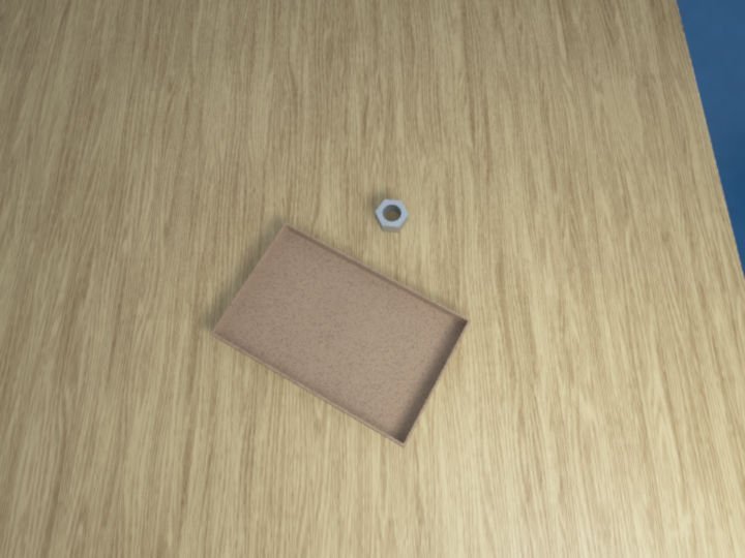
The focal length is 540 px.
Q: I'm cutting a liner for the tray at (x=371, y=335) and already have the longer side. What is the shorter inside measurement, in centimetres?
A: 13.9 centimeters
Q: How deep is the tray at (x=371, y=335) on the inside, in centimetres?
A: 1.5 centimeters
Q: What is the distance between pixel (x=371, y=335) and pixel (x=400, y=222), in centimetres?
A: 12.8 centimeters
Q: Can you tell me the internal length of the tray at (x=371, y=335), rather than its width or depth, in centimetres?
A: 22.1 centimeters
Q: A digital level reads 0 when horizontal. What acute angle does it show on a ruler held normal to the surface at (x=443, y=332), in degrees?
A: 90°
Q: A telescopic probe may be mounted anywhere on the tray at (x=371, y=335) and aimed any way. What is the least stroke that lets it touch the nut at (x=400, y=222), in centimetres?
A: 4.8 centimeters
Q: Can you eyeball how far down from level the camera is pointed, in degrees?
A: 71°
